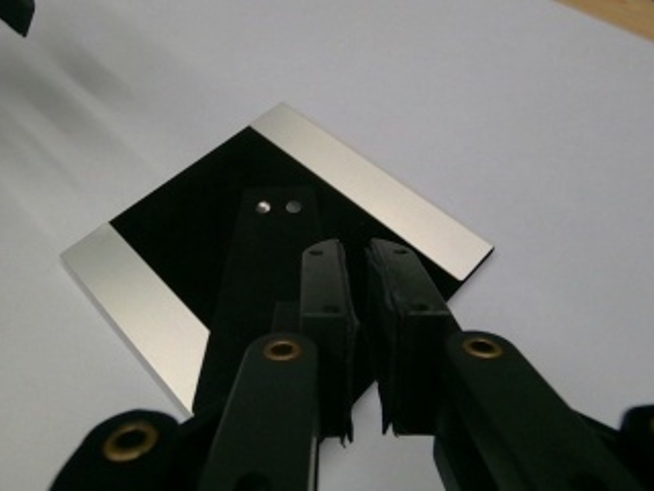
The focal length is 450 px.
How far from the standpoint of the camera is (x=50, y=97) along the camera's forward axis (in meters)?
0.292

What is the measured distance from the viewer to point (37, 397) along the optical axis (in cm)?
19.2

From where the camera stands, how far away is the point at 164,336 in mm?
206

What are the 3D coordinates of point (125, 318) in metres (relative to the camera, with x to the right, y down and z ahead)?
(-0.096, 0.035, 0.209)

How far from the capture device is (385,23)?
33.5cm

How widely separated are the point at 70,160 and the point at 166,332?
0.442 feet

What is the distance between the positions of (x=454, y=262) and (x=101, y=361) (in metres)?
0.176

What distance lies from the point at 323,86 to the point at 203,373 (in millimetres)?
201

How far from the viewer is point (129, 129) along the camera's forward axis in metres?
0.277

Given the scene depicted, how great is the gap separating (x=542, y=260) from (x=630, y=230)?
5.6cm

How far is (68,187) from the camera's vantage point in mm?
253

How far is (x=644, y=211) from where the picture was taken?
0.810 feet

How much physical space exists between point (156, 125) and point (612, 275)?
273 millimetres

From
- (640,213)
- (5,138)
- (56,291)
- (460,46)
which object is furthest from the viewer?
(460,46)

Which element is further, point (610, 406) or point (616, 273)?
point (616, 273)

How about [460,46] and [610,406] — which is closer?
[610,406]

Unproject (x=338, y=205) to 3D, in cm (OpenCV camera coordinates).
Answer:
(0.6, -2.2, 24.3)

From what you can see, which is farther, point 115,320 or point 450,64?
point 450,64

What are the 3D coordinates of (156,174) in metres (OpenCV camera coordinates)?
(-0.100, -0.041, 0.258)

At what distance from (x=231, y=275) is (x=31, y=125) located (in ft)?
0.604

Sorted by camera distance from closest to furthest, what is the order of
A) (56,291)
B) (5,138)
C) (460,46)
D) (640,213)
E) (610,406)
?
(610,406)
(56,291)
(640,213)
(5,138)
(460,46)

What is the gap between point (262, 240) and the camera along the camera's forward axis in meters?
0.223

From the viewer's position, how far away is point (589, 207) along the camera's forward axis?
0.248 meters
